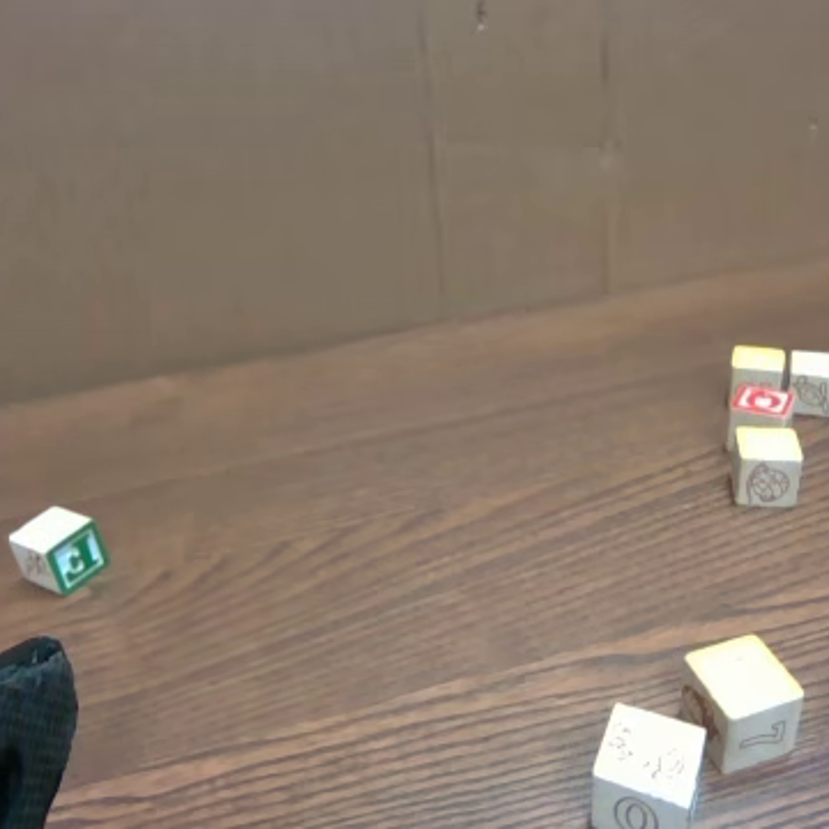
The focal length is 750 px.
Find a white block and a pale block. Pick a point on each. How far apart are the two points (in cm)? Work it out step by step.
White block: at (648, 761), depth ~ 23.5 cm
Pale block: at (740, 694), depth ~ 25.4 cm
Gap in the image plane ~ 3.9 cm
Depth gap = 25.4 - 23.5 = 1.9 cm
Straight-line distance = sqrt(gap in the image plane**2 + depth gap**2) = sqrt(3.9**2 + 1.9**2) = 4.3 cm
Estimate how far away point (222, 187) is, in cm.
55.3
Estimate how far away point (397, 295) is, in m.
0.620
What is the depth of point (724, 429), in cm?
45.5
